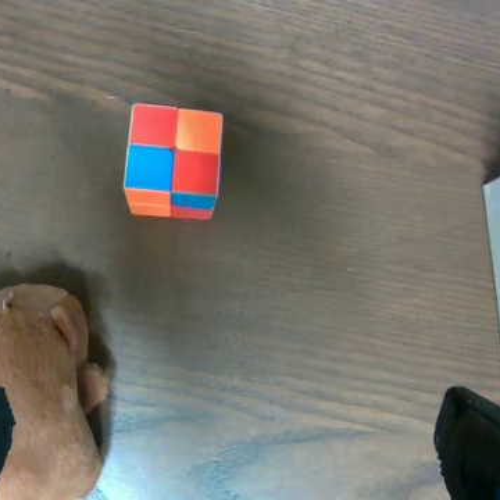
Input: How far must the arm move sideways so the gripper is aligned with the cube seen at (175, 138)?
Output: Roughly 2.2 cm left for the cube seen at (175, 138).
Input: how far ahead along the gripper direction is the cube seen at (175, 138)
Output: Close to 17.3 cm.
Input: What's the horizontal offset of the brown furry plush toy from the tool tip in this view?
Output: Roughly 8.7 cm left for the brown furry plush toy.
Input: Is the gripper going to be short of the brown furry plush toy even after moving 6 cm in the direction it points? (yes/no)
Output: yes
